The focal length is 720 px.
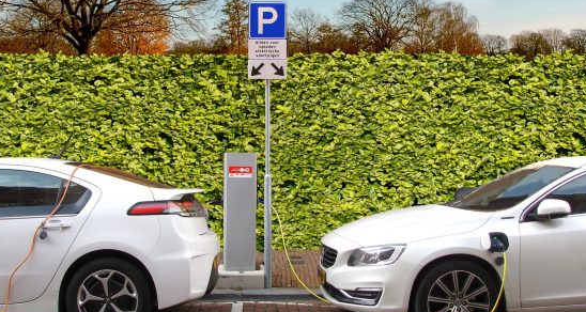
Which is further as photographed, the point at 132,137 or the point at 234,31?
the point at 234,31

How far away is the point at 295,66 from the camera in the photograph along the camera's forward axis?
10.1 meters

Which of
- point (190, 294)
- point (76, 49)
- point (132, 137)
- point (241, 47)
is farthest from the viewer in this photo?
point (241, 47)

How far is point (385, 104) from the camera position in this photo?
10.1 meters

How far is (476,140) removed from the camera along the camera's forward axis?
10.1 metres

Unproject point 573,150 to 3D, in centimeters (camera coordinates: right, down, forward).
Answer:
(396, -8, 1023)

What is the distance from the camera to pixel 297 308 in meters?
7.09

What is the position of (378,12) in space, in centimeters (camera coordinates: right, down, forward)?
(678, -1148, 5772)

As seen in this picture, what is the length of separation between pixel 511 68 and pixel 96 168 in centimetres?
631

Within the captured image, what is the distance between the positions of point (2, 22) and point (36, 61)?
24.2 m

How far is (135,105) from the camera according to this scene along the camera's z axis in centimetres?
991

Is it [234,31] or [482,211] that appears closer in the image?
[482,211]

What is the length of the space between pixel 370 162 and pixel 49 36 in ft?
83.1

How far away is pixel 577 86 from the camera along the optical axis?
33.5 feet

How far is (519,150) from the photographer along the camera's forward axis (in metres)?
10.2

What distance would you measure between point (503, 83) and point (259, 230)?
13.1 feet

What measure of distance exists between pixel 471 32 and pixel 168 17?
35.3 metres

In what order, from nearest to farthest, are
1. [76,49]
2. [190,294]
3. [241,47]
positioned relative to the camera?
[190,294], [76,49], [241,47]

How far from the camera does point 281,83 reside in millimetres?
10064

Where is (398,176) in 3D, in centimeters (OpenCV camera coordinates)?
(148, 29, 1010)

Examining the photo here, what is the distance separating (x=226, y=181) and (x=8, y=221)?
2599 millimetres

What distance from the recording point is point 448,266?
18.4 feet
